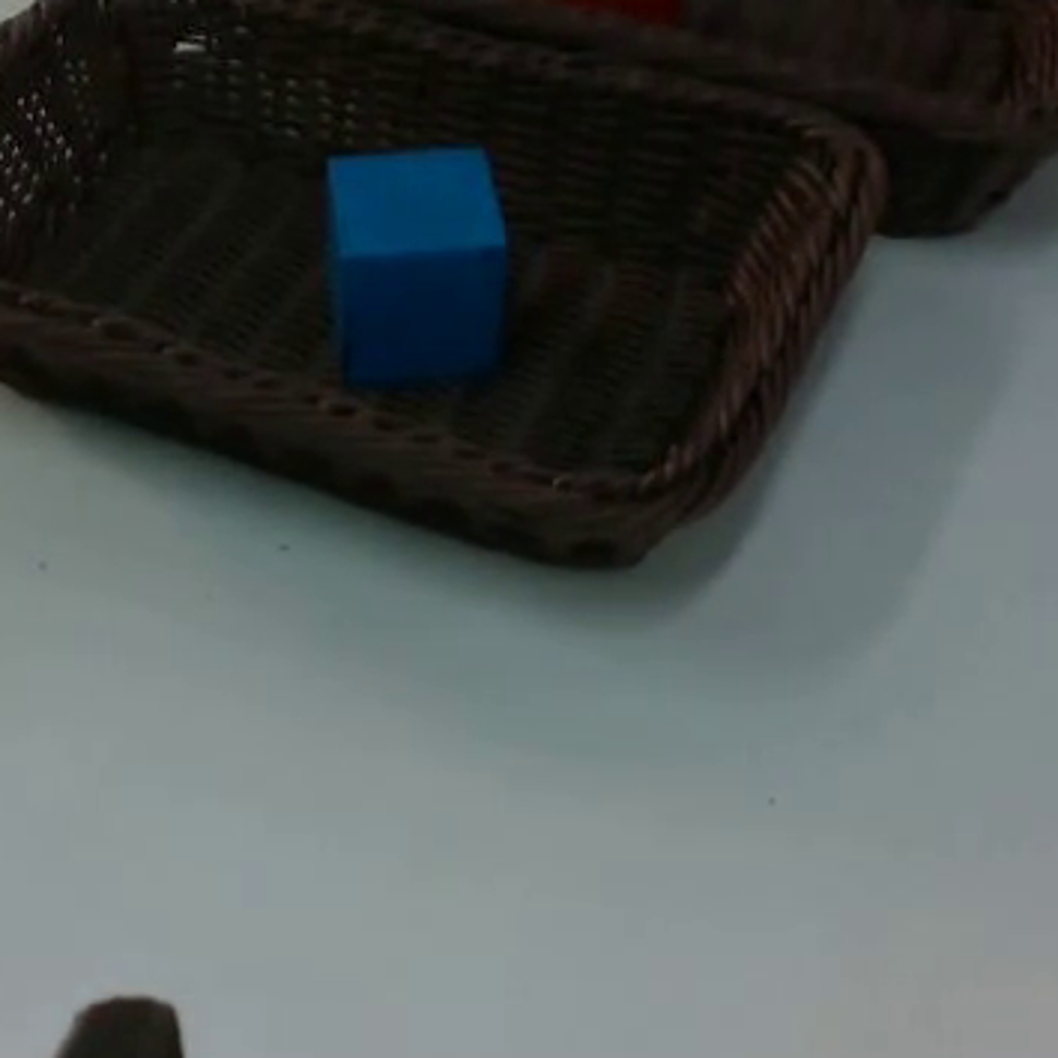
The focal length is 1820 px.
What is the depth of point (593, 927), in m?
0.451
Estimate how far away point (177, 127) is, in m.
0.659
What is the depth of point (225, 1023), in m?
0.437
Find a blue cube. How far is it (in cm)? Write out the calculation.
Position in the image: (422, 267)
Endpoints: (411, 154), (427, 380)
Size in pixels = √((427 − 411)² + (380 − 154)²) = 227 px
Actual size ≈ 6.9 cm
Distance from the camera = focal length × actual size ÷ size in pixels = 1820 × 6.9 ÷ 227 = 55.3 cm
